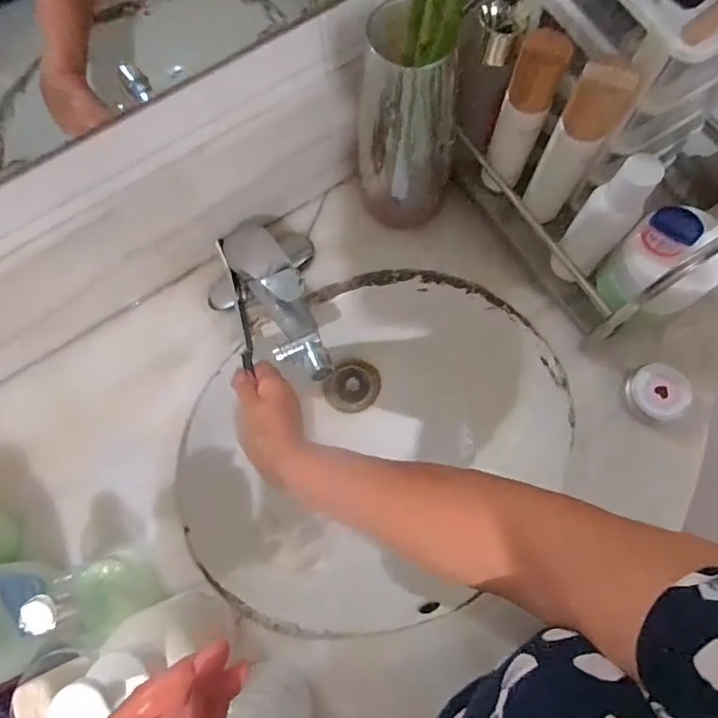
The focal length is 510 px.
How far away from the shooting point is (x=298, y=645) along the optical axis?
1.582 feet

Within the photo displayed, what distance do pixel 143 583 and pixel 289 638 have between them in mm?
146

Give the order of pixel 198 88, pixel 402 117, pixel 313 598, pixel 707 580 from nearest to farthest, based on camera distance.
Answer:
1. pixel 707 580
2. pixel 198 88
3. pixel 402 117
4. pixel 313 598

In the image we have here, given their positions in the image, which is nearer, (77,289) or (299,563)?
(77,289)

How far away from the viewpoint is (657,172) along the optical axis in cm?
37.6

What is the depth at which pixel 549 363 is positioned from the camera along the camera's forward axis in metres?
0.560

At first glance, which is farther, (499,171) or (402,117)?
(499,171)

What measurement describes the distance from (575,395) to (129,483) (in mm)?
461

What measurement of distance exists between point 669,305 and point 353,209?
1.066 feet

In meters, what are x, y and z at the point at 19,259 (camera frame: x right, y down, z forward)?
(-0.285, -0.083, 0.432)

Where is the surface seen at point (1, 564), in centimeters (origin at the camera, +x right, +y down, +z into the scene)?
(-29.6, 17.0, 42.5)

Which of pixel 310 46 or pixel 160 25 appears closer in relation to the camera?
pixel 310 46

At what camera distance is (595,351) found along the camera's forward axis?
51.3 centimetres

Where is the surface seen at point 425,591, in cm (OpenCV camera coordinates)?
(7.0, 24.6, 54.0)

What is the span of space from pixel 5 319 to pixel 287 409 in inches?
10.82

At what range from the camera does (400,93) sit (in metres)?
0.415

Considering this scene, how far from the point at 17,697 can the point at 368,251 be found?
49.3 centimetres

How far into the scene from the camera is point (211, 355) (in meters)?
0.565

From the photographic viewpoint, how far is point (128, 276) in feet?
1.737

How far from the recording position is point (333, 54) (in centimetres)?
43.2

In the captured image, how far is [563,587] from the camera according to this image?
279 mm

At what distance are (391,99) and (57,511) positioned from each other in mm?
501

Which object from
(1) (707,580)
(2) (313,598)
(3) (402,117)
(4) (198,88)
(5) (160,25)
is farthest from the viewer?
(5) (160,25)
